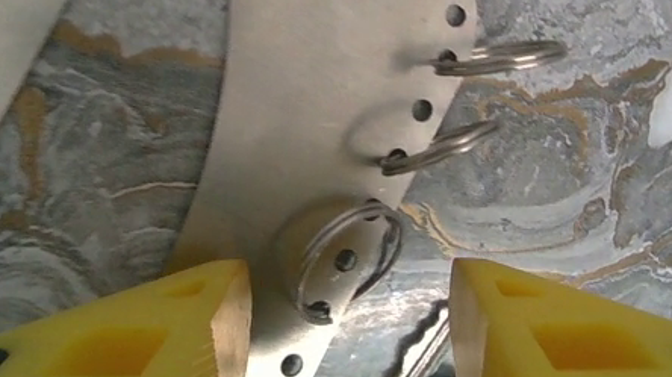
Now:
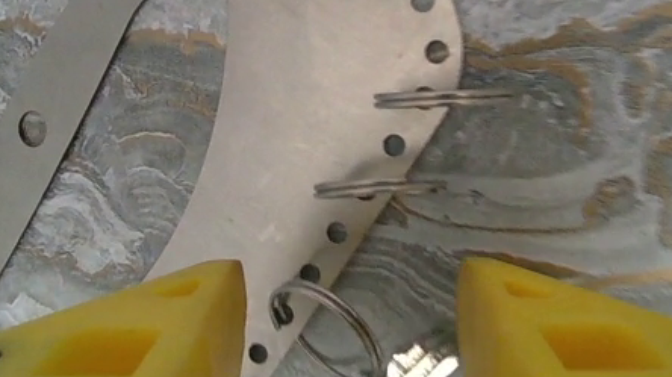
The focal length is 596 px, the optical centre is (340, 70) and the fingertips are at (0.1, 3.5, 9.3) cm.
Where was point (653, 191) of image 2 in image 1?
[614, 207]
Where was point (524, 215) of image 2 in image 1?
[537, 236]
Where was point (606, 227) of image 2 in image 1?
[585, 238]
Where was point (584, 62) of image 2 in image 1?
[587, 110]
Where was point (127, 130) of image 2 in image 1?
[128, 182]
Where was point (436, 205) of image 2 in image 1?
[475, 235]
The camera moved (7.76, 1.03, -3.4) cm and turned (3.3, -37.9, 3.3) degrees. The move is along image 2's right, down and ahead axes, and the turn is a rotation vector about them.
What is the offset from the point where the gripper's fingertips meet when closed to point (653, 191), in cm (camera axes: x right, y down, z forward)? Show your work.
Match in image 1: (614, 207)
Lens distortion: small
Corrected for the turn = (614, 207) rotated by (-3.3, 37.9, -3.3) degrees = (1539, 351)
Parallax in x = 1539 - 653 = 886 px
Pixels from centre = 1539 - 340 = 1199 px
Depth = (focal length * move right - pixels from centre * move ahead) / parallax = (596 * 7.76 - 1199 * (-3.4)) / 886 = (4624.96 - (-4076.6)) / 886 = 8701.56 / 886 = 9.8 cm
Right of the camera = (x - centre x) * depth / focal length = (653 - 340) * 9.8 / 596 = 5.1 cm
Down from the camera = (y - centre y) * depth / focal length = (191 - 70) * 9.8 / 596 = 2.0 cm
Offset = (right, down, depth) - fingertips = (5.1, 2.0, 9.8) - (0.1, 3.5, 9.3) = (5.0, -1.5, 0.5) cm
Between the fingers? no
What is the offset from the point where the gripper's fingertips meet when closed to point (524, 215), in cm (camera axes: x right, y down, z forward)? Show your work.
Match in image 1: (537, 236)
Lens distortion: small
Corrected for the turn = (537, 236) rotated by (-3.3, 37.9, -3.3) degrees = (1273, 375)
Parallax in x = 1273 - 524 = 749 px
Pixels from centre = 1273 - 340 = 933 px
Depth = (focal length * move right - pixels from centre * move ahead) / parallax = (596 * 7.76 - 933 * (-3.4)) / 749 = (4624.96 - (-3172.2)) / 749 = 7797.16 / 749 = 10.4 cm
Right of the camera = (x - centre x) * depth / focal length = (524 - 340) * 10.4 / 596 = 3.2 cm
Down from the camera = (y - centre y) * depth / focal length = (215 - 70) * 10.4 / 596 = 2.5 cm
Offset = (right, down, depth) - fingertips = (3.2, 2.5, 10.4) - (0.1, 3.5, 9.3) = (3.1, -1.0, 1.1) cm
Between the fingers? maybe
